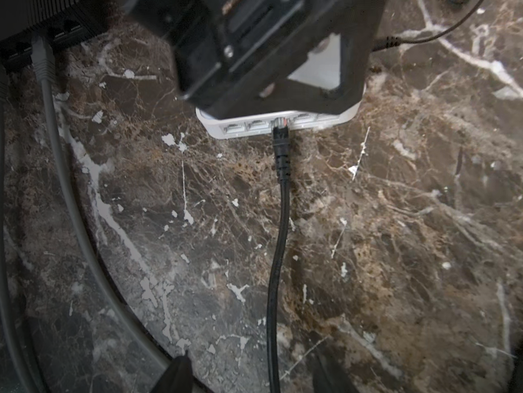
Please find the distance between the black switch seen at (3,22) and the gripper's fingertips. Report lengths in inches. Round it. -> 11
